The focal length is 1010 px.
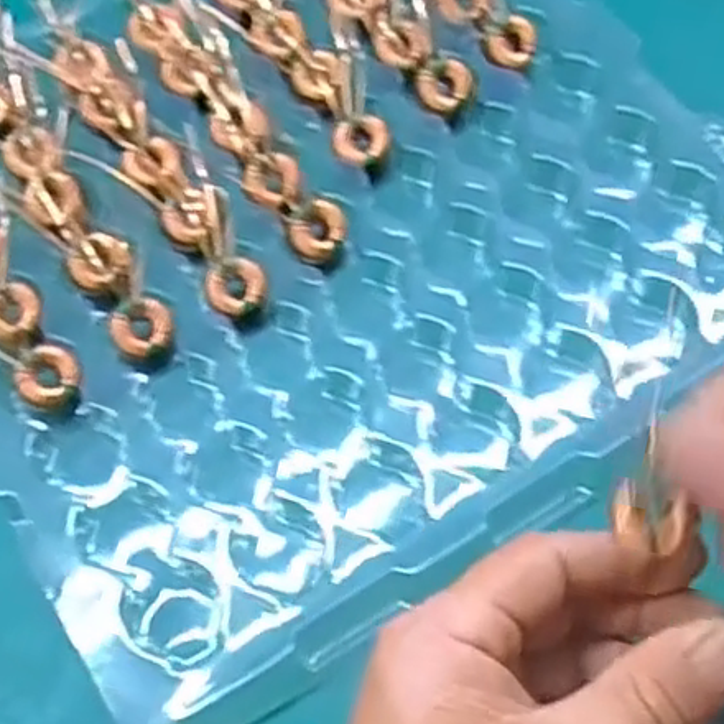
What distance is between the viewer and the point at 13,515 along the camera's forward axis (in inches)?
12.62

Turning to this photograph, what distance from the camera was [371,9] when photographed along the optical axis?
1.365ft

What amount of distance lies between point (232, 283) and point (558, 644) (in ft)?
0.548

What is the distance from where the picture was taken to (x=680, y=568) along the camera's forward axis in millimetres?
269

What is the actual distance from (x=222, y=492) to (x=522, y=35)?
0.215 meters

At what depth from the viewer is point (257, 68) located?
0.403 metres

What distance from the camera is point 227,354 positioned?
354 millimetres

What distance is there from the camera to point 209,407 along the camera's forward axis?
13.63 inches

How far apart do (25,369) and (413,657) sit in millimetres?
174

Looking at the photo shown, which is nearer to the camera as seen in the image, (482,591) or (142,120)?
(482,591)

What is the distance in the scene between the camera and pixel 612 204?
375 millimetres

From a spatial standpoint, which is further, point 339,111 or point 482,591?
point 339,111

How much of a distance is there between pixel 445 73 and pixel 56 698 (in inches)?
10.57

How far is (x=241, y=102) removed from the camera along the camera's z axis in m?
0.395

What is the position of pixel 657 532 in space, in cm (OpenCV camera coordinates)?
(7.4, 4.3, 25.0)

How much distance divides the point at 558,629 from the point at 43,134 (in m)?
0.262

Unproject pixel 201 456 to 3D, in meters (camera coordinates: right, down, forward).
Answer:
(-0.054, 0.032, 0.334)

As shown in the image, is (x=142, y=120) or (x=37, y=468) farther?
(x=142, y=120)

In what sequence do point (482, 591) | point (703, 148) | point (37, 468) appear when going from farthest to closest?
point (703, 148), point (37, 468), point (482, 591)

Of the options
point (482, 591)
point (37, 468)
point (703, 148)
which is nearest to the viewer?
point (482, 591)

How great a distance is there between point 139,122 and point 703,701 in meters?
0.284

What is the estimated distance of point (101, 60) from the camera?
0.403 metres

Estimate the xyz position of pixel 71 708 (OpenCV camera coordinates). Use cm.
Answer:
(-8.9, 10.6, 29.7)
